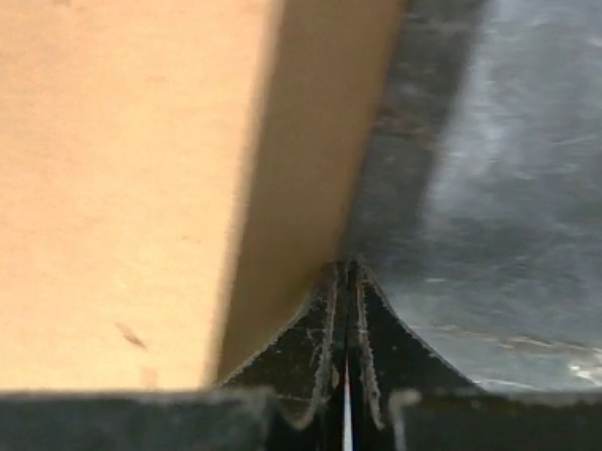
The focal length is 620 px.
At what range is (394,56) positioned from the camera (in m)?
0.13

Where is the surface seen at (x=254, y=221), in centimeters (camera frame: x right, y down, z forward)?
(-0.7, -0.1, 10.5)

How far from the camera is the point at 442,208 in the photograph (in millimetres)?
138

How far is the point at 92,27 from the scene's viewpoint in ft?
0.32

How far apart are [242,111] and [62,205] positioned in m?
0.04

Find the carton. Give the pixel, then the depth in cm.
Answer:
(72, 108), 10.6 cm

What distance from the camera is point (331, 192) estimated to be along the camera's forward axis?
132 millimetres

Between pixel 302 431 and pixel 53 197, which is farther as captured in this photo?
pixel 53 197

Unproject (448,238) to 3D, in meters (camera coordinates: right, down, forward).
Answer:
(0.034, 0.003, 0.139)

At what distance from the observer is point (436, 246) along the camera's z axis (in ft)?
0.46

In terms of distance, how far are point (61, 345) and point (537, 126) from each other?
0.10m

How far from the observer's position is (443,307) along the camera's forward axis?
14.6 cm

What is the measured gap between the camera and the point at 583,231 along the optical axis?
12.4 cm

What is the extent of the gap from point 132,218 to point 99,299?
20 mm

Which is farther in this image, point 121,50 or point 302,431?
point 121,50

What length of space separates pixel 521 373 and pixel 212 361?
0.07m

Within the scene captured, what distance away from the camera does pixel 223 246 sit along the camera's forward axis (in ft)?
0.33

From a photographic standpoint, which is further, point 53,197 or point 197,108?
point 53,197
